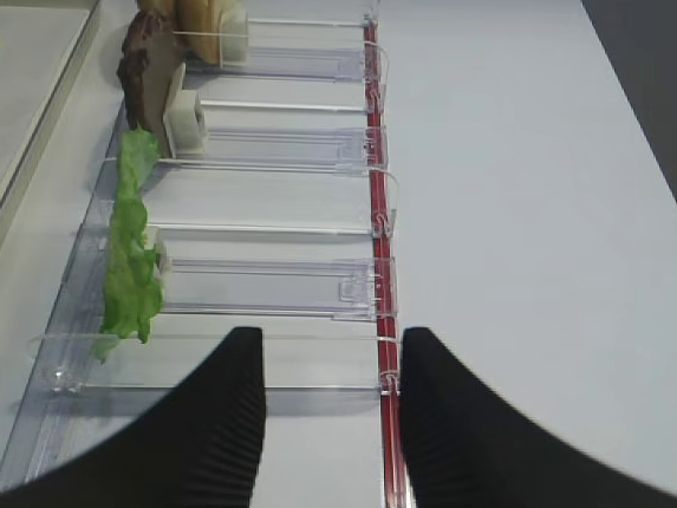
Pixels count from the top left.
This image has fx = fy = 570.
Query: Locate a red strip with one point. Don't guess: give "unknown" if it isn't shown.
Result: column 383, row 326
